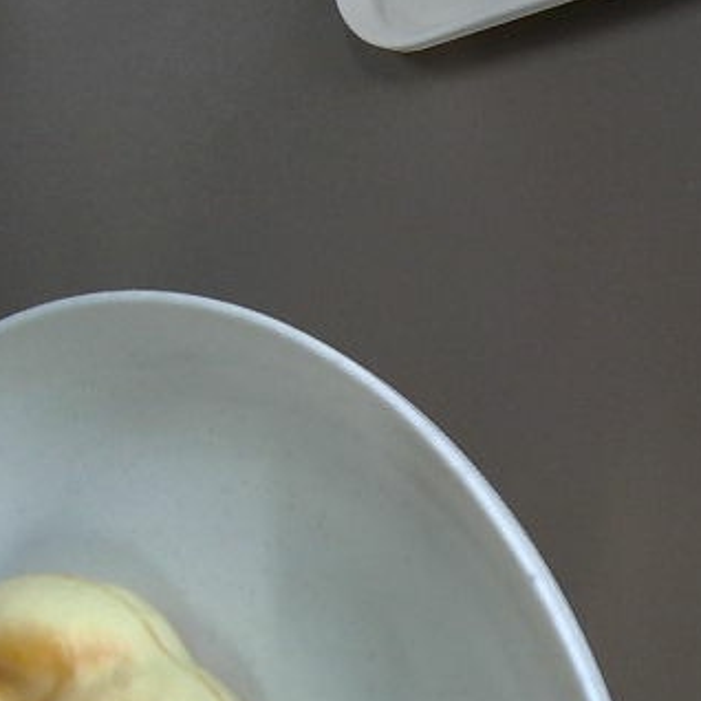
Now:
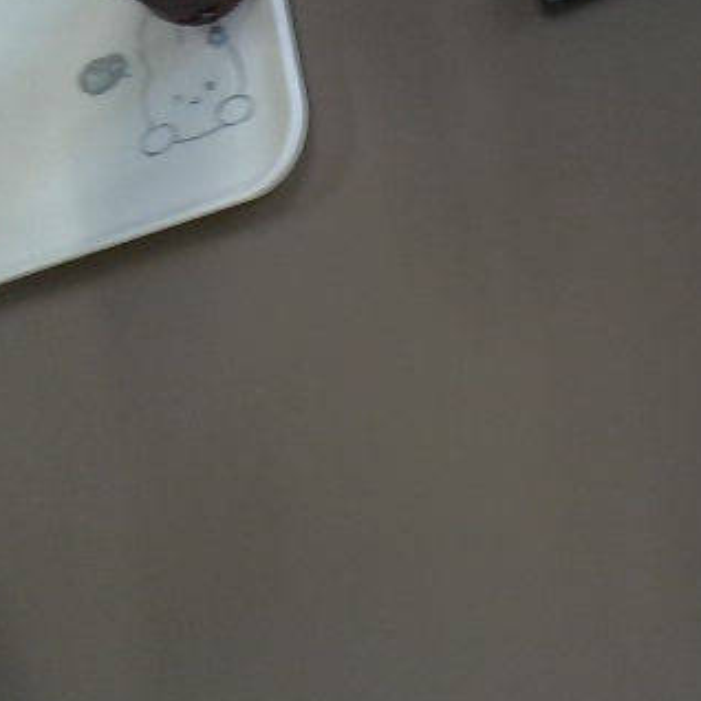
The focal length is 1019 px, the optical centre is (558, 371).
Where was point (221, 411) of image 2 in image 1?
out of view
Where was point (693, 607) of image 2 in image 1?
out of view
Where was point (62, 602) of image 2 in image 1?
[556, 435]
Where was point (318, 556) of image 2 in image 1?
out of view
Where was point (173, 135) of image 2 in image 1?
out of view
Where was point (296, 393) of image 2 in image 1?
out of view
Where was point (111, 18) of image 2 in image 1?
out of view
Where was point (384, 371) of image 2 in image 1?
out of view
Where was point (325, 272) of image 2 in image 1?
out of view
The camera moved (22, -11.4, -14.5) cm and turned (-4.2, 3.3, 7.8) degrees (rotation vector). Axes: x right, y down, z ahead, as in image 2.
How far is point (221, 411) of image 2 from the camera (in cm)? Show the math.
Match in image 1: out of view, so can't triangulate
Estimated depth ≈ 45.3 cm
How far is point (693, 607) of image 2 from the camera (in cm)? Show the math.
Match in image 1: out of view, so can't triangulate
Estimated depth ≈ 37.6 cm
